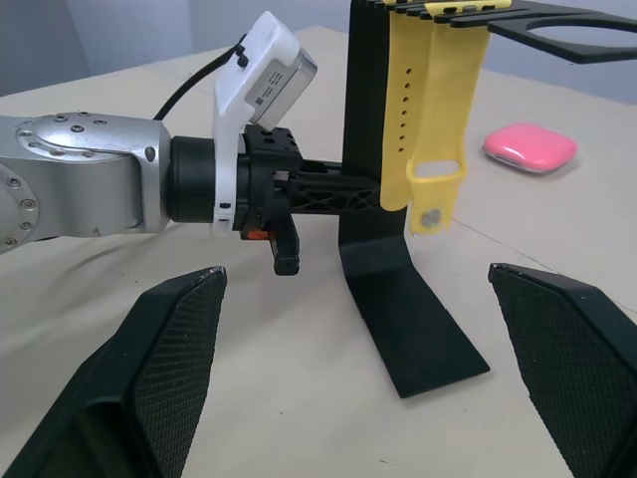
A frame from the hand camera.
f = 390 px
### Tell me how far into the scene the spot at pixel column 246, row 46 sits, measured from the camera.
190 mm

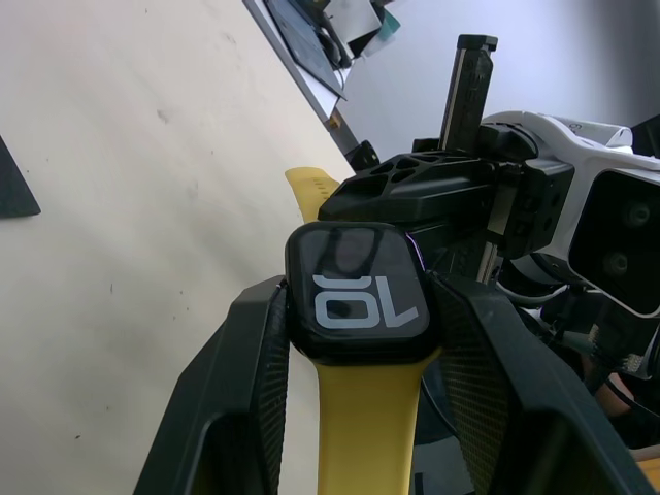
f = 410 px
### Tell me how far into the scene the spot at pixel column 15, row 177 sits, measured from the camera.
147 mm

